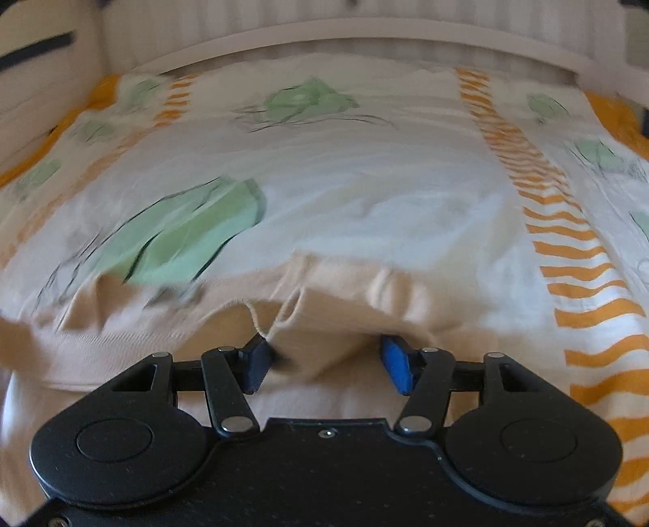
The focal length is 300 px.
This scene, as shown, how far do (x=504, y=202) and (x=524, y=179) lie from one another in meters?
0.088

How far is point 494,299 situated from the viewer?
18.2 cm

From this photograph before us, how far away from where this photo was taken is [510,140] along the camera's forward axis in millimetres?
422

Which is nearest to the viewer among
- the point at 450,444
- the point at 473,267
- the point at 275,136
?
the point at 450,444

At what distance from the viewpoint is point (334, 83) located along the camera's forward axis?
654mm

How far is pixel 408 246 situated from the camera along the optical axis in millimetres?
226

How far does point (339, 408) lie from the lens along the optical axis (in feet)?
0.404

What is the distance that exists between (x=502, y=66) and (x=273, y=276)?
3.065 ft

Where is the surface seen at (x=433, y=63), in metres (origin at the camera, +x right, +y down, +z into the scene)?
(0.282, -0.546, 0.650)

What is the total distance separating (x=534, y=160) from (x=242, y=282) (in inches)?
16.88

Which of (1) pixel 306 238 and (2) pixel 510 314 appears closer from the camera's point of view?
(2) pixel 510 314

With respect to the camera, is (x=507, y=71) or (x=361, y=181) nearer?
(x=361, y=181)

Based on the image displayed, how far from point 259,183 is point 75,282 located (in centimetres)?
24.7

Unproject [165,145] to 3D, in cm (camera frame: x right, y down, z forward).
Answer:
(-34.2, -25.1, 53.2)

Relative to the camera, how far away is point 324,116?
537mm

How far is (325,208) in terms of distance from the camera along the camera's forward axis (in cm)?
27.4

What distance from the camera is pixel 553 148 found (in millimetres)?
391

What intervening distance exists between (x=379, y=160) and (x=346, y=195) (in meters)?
0.095

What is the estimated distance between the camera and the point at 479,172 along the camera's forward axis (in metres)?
0.320

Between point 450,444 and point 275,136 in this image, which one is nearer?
point 450,444

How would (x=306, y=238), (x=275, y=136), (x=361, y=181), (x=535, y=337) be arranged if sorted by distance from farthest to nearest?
(x=275, y=136), (x=361, y=181), (x=306, y=238), (x=535, y=337)

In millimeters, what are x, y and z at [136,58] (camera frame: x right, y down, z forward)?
(-731, -787, 774)

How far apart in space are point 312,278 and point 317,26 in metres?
0.832
